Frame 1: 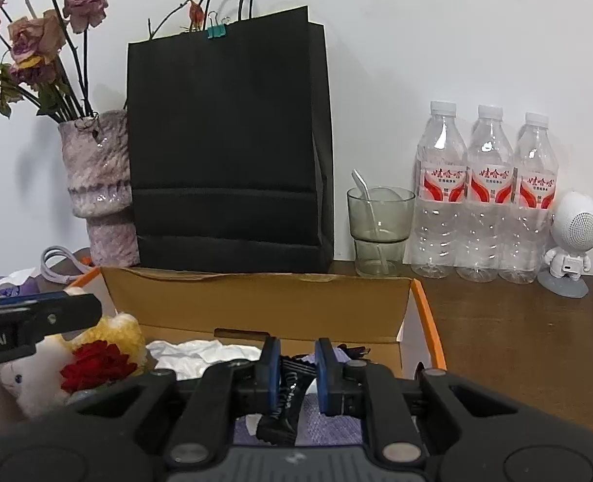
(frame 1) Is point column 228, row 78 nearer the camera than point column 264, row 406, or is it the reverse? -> Point column 264, row 406
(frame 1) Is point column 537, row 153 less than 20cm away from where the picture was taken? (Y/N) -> N
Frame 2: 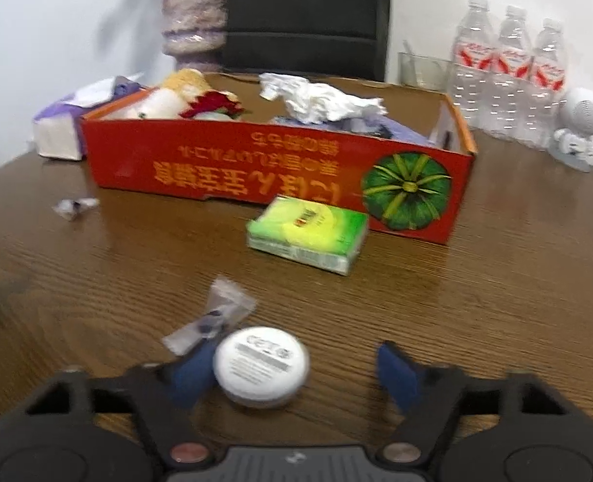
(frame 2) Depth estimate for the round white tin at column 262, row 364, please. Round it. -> Around 15cm
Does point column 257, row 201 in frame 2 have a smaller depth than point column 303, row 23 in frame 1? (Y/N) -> Y
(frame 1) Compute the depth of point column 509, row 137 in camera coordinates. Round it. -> Around 40cm
